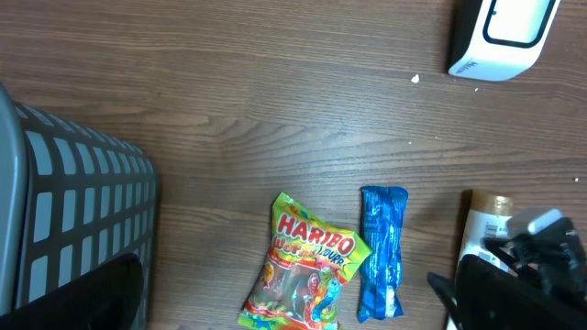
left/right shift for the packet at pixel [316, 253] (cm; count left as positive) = -3
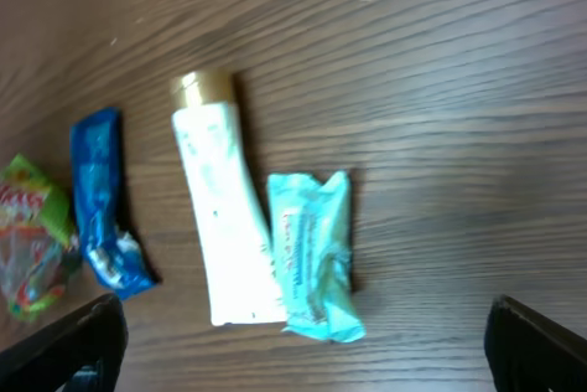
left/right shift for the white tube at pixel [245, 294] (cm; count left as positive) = 5
